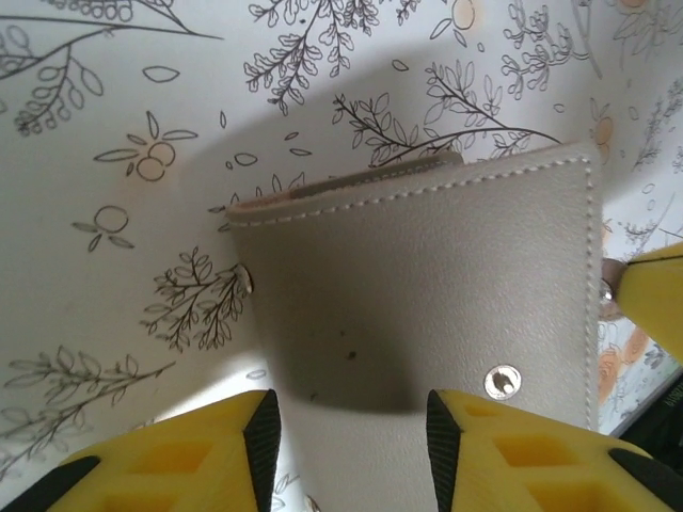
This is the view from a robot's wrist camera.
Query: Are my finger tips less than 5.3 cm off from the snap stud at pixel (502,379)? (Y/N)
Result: Y
